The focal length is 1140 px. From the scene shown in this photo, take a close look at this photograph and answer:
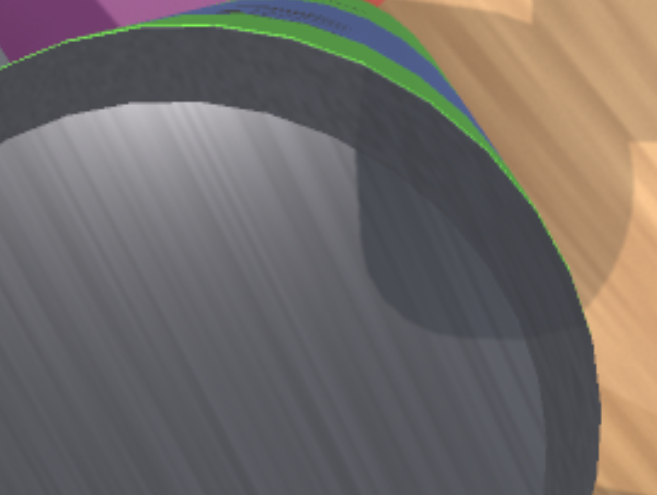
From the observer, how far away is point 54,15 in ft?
0.647

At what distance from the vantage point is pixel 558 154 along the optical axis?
20.0cm

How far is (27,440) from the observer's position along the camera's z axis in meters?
0.071

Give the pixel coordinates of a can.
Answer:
(207,389)

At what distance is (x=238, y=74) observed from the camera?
2.63 inches
